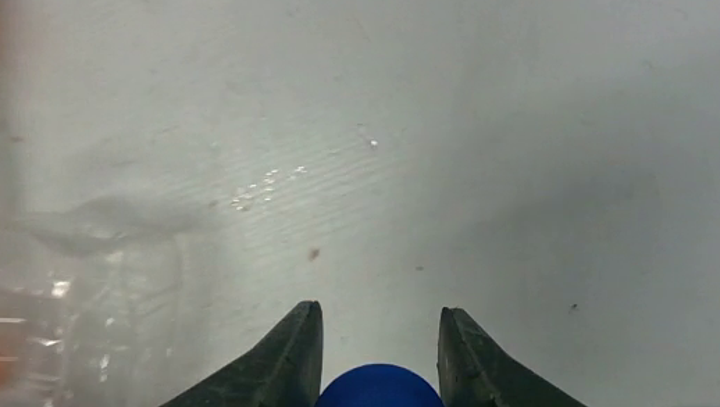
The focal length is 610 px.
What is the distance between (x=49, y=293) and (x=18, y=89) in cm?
8.5

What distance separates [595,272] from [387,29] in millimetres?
125

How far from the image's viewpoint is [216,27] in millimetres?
244

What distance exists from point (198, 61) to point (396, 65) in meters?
0.079

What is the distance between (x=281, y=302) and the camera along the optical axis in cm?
24.7

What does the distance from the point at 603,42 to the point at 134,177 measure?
0.632ft

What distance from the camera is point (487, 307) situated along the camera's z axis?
0.781ft

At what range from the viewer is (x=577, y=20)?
0.753ft

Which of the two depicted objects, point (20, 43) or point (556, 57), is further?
point (20, 43)

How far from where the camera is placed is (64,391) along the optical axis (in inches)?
9.18

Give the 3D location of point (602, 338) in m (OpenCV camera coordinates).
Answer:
(0.097, 0.054, 0.234)

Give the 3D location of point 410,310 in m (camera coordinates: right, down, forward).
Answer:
(0.021, 0.043, 0.241)

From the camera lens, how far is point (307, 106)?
242 mm

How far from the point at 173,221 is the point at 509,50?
150 mm

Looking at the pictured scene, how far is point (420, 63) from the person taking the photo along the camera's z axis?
0.236 meters

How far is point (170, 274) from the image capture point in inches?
9.88

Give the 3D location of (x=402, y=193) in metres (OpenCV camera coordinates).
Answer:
(0.017, -0.004, 0.240)

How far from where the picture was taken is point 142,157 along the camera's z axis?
0.819 ft

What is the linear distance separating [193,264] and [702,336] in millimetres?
207
